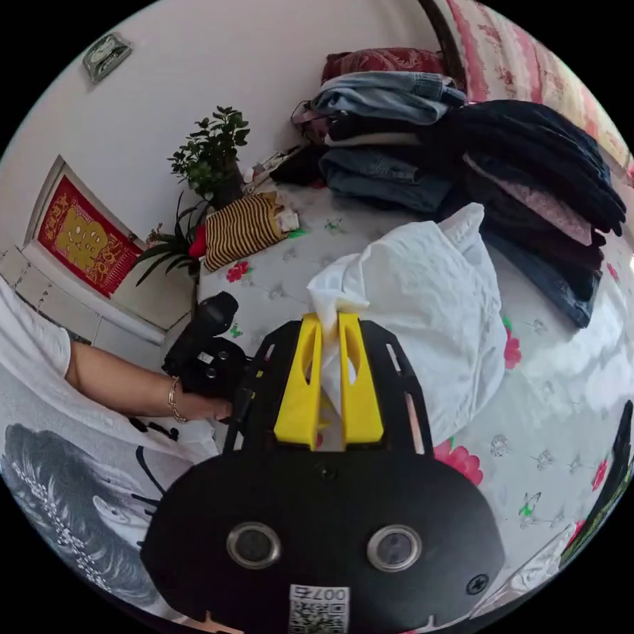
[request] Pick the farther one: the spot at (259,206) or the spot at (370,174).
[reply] The spot at (259,206)
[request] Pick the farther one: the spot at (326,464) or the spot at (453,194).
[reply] The spot at (453,194)
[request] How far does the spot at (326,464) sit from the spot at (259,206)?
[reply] 27.7 inches
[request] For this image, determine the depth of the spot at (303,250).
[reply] 19.5 inches
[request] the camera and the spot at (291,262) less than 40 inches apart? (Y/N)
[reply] Y
